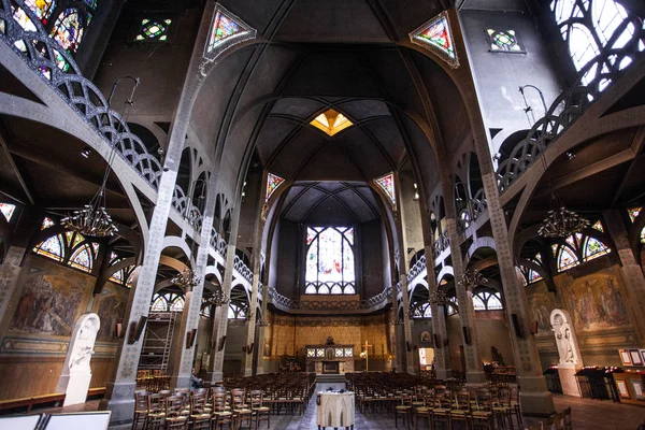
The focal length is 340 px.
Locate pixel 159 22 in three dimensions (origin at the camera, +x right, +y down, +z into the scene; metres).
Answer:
(-6.94, -8.22, 14.52)

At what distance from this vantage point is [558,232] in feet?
25.9

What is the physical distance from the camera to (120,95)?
41.5ft

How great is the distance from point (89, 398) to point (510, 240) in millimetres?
16658

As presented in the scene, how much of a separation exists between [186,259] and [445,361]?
12964mm

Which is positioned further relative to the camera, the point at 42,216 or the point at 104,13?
the point at 104,13

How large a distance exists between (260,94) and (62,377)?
14.9m

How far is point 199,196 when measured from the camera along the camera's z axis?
16.5m

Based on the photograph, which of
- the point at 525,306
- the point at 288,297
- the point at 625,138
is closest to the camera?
the point at 625,138

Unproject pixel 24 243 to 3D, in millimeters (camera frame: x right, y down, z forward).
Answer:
(-9074, 867, 10359)

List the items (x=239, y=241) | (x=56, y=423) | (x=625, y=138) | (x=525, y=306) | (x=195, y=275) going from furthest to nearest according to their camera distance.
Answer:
(x=239, y=241) → (x=195, y=275) → (x=525, y=306) → (x=625, y=138) → (x=56, y=423)

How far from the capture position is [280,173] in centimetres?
2534

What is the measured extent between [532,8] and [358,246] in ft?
77.8

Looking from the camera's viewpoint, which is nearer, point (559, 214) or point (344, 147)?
point (559, 214)

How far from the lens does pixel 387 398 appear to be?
10023mm

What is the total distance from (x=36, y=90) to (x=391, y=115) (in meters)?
18.1

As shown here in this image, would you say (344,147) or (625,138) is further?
(344,147)

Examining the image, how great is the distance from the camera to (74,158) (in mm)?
8523

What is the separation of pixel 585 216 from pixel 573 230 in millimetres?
4859

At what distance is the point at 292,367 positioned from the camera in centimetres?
2797

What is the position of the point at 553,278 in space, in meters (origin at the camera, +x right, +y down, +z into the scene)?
(9.99, 2.77, 14.75)

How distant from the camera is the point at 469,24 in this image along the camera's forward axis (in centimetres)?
1430

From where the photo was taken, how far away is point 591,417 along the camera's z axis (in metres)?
8.59
